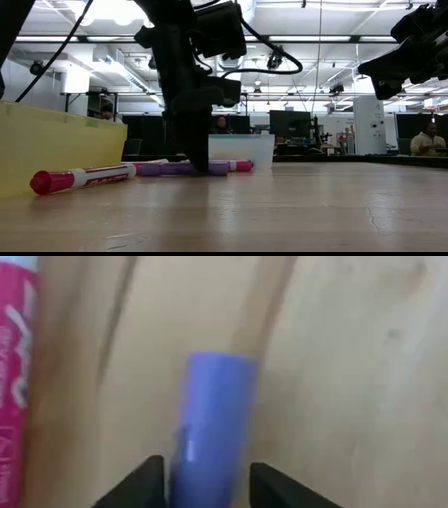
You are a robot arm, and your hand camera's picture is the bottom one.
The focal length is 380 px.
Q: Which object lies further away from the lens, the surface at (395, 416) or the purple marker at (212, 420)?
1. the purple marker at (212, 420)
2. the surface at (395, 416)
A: 2
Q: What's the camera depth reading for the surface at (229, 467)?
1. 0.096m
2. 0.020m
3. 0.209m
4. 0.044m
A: 1
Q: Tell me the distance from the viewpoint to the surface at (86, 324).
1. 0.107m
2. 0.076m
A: 1
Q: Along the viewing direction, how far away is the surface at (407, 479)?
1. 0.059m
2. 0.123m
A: 2
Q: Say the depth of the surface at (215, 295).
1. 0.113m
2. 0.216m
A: 1
